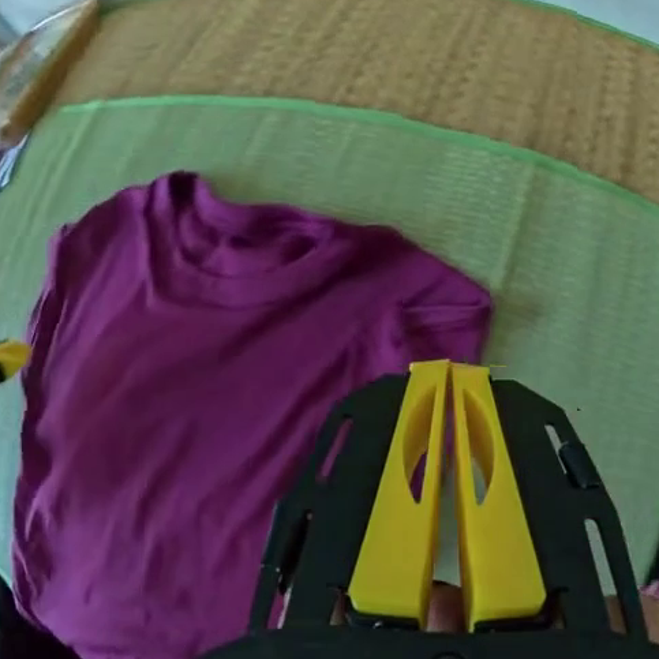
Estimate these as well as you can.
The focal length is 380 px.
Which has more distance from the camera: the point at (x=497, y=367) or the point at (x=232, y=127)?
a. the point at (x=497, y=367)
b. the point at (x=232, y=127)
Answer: b. the point at (x=232, y=127)
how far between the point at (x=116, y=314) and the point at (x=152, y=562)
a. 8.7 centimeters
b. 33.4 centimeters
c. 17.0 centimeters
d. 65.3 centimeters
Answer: b. 33.4 centimeters
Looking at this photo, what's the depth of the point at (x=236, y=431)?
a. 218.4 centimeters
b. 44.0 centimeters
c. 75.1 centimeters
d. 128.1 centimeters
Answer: b. 44.0 centimeters
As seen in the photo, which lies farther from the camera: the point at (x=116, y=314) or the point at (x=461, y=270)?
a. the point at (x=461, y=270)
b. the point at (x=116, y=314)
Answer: b. the point at (x=116, y=314)
